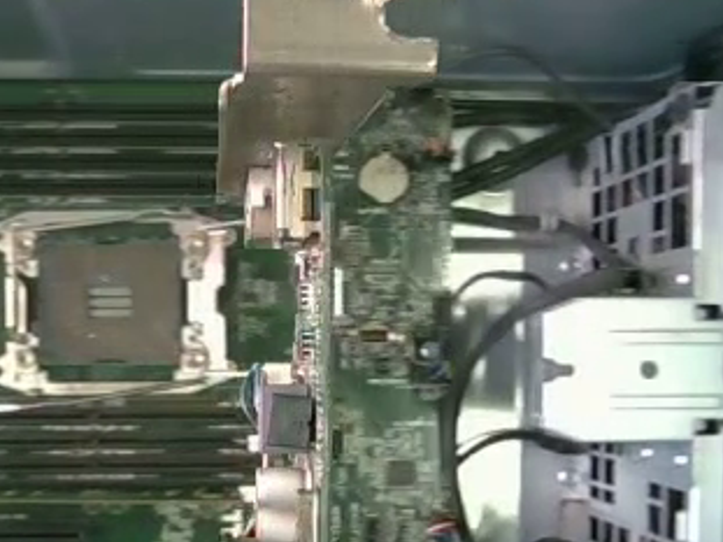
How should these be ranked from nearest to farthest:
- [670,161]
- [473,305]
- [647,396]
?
1. [647,396]
2. [670,161]
3. [473,305]

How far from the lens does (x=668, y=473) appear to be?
34.2cm

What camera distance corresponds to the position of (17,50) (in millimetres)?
347

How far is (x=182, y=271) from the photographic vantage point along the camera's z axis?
37.4cm

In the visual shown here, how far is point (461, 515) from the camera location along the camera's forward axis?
0.378 m

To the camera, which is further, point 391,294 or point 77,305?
point 391,294

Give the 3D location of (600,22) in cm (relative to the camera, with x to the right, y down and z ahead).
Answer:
(7.9, -8.3, 33.4)

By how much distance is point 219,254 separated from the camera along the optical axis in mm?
368

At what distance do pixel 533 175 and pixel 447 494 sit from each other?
0.146m

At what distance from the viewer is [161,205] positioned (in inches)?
14.80

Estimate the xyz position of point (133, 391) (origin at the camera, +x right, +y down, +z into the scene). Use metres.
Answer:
(-0.093, 0.049, 0.365)

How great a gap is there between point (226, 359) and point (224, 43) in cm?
12.1

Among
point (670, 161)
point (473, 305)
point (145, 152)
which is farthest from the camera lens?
point (473, 305)

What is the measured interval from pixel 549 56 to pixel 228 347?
0.546 ft

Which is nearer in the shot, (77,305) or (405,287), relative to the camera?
(77,305)

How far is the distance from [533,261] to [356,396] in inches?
3.94

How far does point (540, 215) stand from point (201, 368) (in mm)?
165

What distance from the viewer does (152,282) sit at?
0.372 meters

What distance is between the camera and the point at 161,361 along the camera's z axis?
1.211ft

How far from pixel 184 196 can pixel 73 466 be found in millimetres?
120

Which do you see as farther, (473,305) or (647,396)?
(473,305)

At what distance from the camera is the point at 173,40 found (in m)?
0.343

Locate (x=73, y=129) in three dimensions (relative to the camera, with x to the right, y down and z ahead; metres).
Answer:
(-0.118, -0.058, 0.373)
